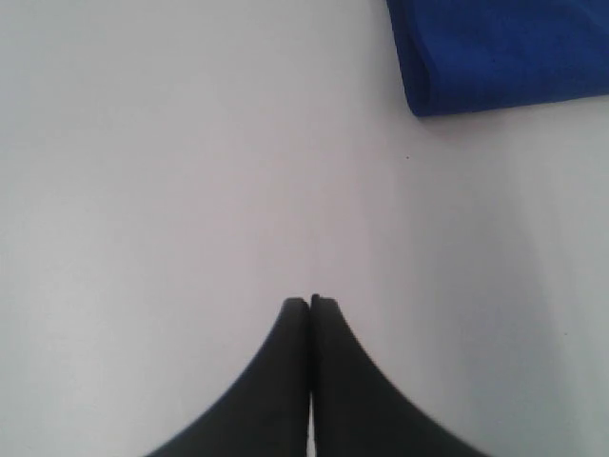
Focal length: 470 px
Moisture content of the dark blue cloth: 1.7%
> Are the camera and the towel at pixel (x=500, y=52) less than 7.5 inches apart?
No.
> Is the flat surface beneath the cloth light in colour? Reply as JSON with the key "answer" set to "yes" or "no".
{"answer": "yes"}
> Work out how far the surface at (x=469, y=134) is from the camera's viewpoint.
Approximately 12.3 inches.
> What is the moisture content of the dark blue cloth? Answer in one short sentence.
The dark blue cloth has a moisture content of 1.7%.
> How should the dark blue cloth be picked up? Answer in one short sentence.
Pinch it by an edge and lift it slowly so it doesn't slip or bunch up.
> How far is the surface at (x=191, y=169) from where the picture was taken?
Close to 11.1 inches.
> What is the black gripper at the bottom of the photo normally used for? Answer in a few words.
Grasping and holding objects
